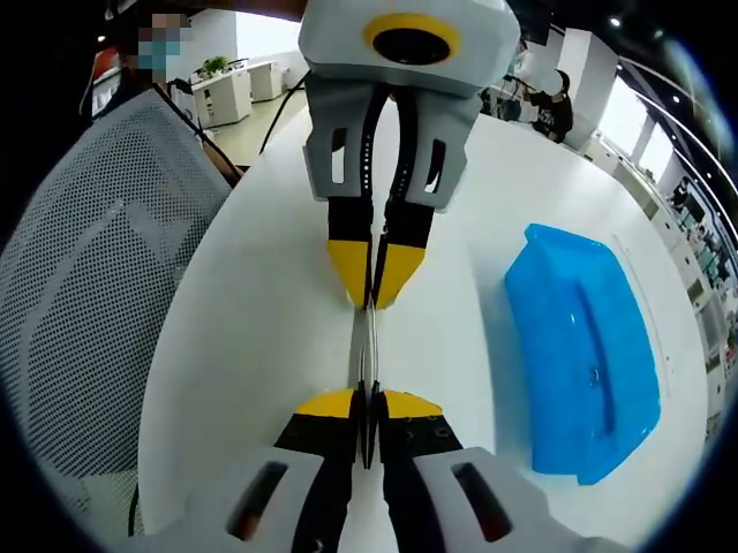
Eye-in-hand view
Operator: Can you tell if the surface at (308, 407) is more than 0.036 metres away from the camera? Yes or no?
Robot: Yes.
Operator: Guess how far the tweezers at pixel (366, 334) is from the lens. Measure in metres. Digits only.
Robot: 0.143
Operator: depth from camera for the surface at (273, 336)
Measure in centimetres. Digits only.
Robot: 13.6
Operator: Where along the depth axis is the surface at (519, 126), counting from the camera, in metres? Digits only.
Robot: 1.481
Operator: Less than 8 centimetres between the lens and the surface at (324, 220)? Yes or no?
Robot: No.
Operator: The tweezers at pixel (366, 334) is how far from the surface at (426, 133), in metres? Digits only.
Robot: 0.114
